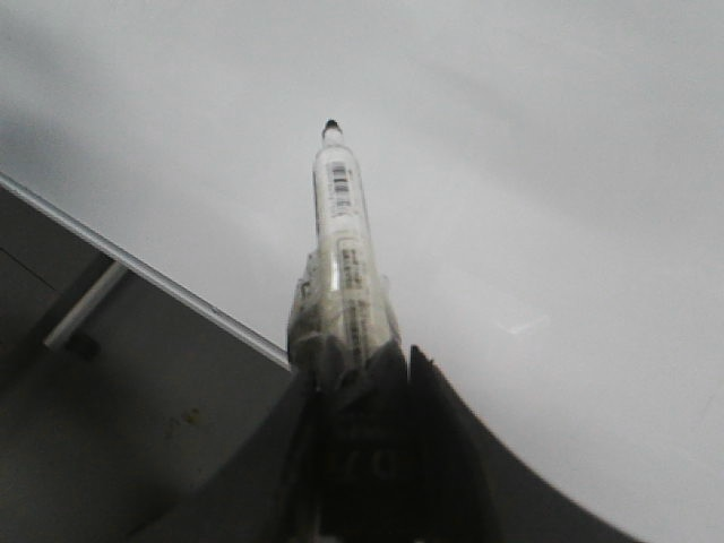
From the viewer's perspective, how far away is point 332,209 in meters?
0.186

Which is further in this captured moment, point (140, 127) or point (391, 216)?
point (140, 127)

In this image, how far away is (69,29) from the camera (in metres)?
0.458

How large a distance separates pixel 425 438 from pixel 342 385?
2.1 centimetres

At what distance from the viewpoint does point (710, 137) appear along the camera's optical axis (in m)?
0.262

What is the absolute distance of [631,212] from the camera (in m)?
0.294

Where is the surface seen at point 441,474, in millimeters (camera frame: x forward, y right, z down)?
(75, 11, 29)

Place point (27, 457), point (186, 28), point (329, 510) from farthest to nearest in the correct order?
point (27, 457) > point (186, 28) > point (329, 510)

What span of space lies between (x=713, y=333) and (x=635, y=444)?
0.091 m

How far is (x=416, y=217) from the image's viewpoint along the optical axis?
1.187 ft

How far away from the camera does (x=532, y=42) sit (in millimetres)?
285

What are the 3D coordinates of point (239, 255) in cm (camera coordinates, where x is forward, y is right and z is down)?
(46.4, -9.9, -0.3)

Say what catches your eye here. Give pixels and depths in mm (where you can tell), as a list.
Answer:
- clear-barrelled marker (342, 249)
- pale bar (84, 304): 1264 mm
- whiteboard (544, 170): 308 mm

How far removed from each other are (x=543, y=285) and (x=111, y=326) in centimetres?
118.5

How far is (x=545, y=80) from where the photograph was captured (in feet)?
0.949

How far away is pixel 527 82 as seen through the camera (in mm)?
294

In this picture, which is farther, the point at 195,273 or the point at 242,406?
the point at 242,406

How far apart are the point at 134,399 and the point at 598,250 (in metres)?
1.136
